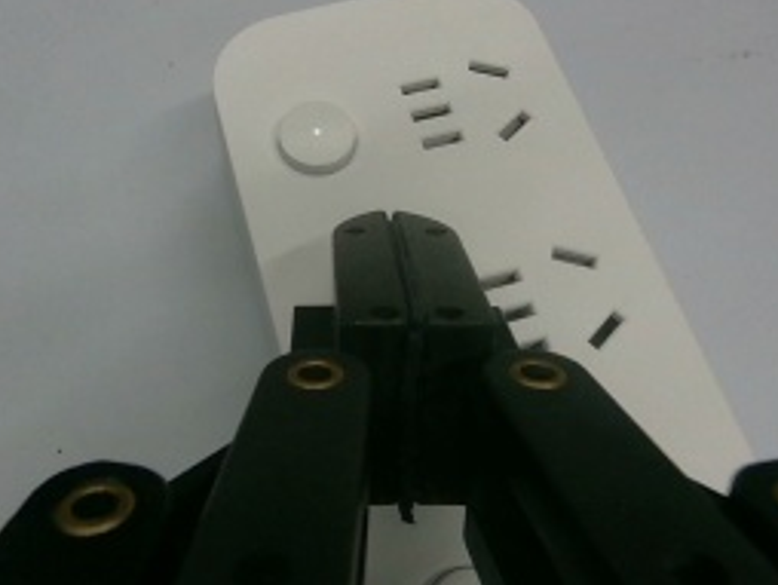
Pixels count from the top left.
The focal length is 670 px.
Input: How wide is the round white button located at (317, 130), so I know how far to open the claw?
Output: About 1.4 cm, judging by the image.
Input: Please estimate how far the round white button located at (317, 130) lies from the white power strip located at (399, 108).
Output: 1.7 cm
